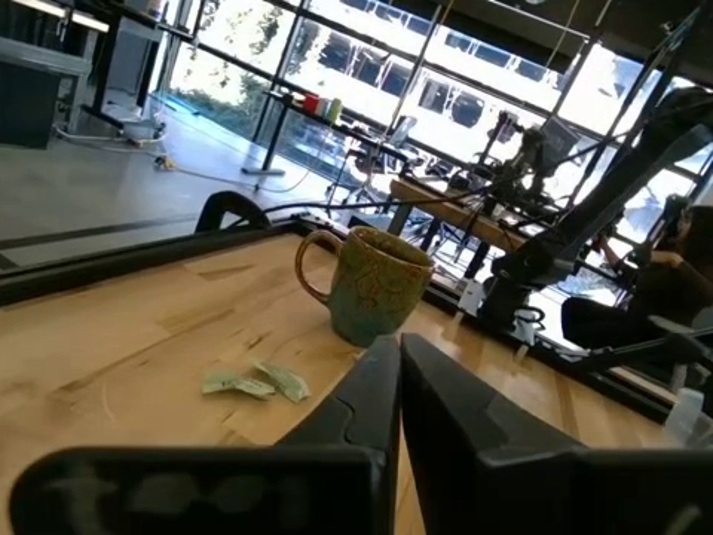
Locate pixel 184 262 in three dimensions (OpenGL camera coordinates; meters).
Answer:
(-0.197, 0.006, -0.554)

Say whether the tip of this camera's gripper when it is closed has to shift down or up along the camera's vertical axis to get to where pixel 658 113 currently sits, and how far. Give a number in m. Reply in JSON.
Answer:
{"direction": "up", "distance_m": 0.215}

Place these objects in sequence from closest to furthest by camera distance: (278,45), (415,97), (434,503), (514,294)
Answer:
(434,503), (514,294), (415,97), (278,45)

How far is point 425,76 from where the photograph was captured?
13.505 ft

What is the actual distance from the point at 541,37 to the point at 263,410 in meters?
4.44

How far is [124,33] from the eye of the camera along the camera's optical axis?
13.524ft

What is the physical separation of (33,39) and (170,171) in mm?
1257

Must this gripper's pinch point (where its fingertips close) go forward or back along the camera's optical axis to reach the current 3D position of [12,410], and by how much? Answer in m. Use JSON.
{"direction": "forward", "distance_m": 0.175}

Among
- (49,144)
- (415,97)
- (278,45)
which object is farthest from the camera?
(278,45)

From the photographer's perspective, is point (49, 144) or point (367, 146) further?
point (367, 146)

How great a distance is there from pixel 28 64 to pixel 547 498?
3.87 m

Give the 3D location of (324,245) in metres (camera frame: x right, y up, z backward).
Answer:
(-0.053, 0.035, -0.799)

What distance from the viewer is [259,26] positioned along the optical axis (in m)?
4.45

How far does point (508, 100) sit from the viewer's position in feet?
13.17

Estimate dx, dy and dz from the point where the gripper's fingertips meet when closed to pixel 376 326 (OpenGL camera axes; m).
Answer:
(0.011, -0.044, -0.417)

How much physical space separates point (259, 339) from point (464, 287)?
48.7 centimetres

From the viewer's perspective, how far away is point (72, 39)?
140.98 inches

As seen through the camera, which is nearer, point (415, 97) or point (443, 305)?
point (443, 305)

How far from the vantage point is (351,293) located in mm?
511

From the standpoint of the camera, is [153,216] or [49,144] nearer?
[153,216]

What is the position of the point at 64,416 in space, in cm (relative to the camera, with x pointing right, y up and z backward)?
(-18.0, -9.2, -29.4)

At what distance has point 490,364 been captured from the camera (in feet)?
2.10

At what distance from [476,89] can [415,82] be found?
51.8 cm

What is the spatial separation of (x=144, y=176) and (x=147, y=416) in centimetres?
377.7

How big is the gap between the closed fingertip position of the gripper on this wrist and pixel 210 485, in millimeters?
77

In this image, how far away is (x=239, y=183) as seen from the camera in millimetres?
4256

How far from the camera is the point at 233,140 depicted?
472.7cm
